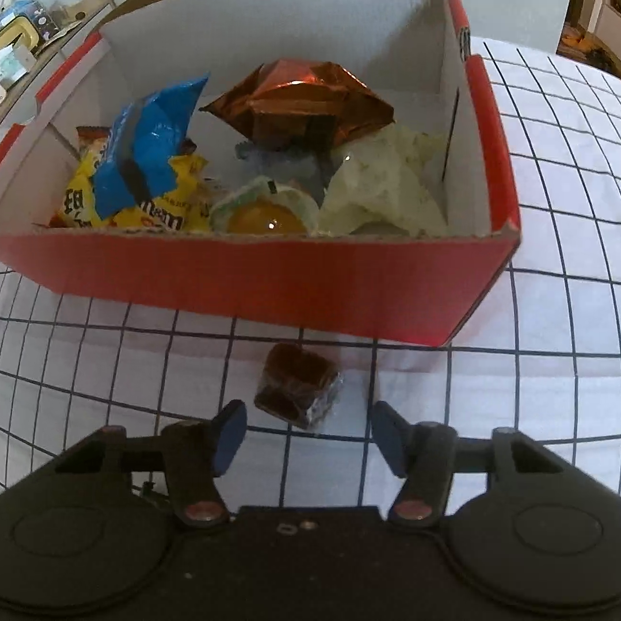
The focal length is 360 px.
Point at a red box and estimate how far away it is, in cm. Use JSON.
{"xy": [398, 290], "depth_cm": 10.3}
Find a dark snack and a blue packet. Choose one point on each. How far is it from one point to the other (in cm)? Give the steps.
Dark snack: pixel (300, 384), depth ≈ 15.0 cm
Blue packet: pixel (133, 173), depth ≈ 14.7 cm
Offset in the image plane ≈ 12.9 cm
Depth offset = 15.0 − 14.7 = 0.3 cm
Straight-line distance = √(offset in the image plane² + depth offset²) = √(12.9² + 0.3²) = 12.9 cm
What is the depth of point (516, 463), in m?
0.073
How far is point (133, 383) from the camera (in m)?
0.190
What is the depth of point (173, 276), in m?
0.124
